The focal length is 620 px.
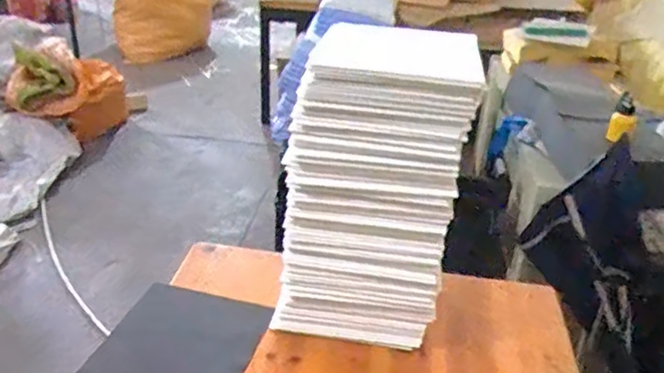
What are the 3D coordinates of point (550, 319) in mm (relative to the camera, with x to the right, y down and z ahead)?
(413, 251, 1167)

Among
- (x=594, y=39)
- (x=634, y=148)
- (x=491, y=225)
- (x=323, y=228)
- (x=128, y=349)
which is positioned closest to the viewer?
(x=323, y=228)

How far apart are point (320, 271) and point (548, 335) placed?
0.444 m

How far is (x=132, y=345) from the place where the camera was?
1.160 m

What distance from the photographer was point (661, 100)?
2206 millimetres

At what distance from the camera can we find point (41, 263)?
2.333 meters

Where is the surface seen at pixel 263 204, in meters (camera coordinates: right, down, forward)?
(-0.324, 0.086, 2.935)

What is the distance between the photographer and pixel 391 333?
1066mm

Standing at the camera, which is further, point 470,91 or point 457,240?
point 457,240

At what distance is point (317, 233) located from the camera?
1.019m

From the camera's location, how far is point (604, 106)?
1.715 m

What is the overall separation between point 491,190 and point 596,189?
561mm

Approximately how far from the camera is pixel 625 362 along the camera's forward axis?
5.236 ft

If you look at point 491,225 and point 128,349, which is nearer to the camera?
point 128,349

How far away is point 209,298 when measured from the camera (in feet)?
4.019

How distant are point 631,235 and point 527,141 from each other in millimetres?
474

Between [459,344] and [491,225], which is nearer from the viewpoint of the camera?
[459,344]

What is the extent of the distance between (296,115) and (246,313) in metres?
0.502

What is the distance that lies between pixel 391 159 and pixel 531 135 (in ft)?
3.580

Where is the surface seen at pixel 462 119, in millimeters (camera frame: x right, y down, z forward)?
(198, -101, 937)

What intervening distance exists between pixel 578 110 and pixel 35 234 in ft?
6.892

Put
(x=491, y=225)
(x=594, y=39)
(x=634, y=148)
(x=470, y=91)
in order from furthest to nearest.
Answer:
(x=594, y=39) > (x=491, y=225) > (x=634, y=148) > (x=470, y=91)

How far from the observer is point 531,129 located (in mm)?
1938
